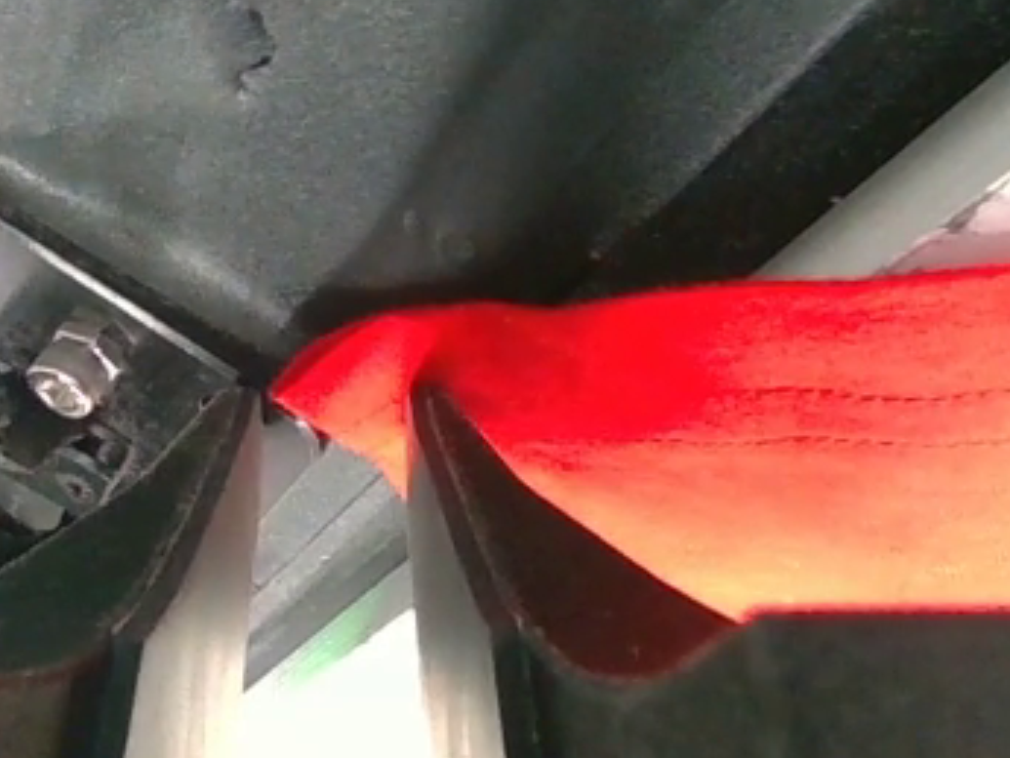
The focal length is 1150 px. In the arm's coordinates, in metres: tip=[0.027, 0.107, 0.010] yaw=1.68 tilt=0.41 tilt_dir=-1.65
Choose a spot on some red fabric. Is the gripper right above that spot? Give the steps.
Red fabric: at (1008, 434)
Where the gripper would land: (348, 383)
Gap right in the picture ≈ 0.067 m
Gap up in the picture ≈ 0.039 m (measured in the arm's xy plane; from this camera angle, the point appears below the landing spot)
Picture right, in the arm's axes = (cos(yaw), sin(yaw)) = (cos(1.68), sin(1.68)) = (-0.109, 0.994)
Picture up, in the arm's axes = (-sin(yaw), cos(yaw)) = (-0.994, -0.109)
Move = gap right × picture right + gap up × picture up = 0.067 × (-0.109, 0.994) + 0.039 × (-0.994, -0.109) = (-0.046, 0.062) m
Target = tip + move = (0.027, 0.107) + (-0.046, 0.062) = (-0.019, 0.169) m
Distance to move = √((-0.046)² + 0.062²) = 0.077 m
Lined up (within 0.02 m)? 0.077 ≥ 0.02, so no
